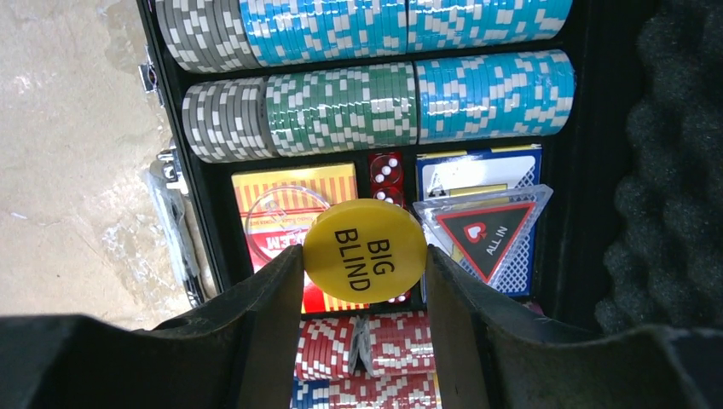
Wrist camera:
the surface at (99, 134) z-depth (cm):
21
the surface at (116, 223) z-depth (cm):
23
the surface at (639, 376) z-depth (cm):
3
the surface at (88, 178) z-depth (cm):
22
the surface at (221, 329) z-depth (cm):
7
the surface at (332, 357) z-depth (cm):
22
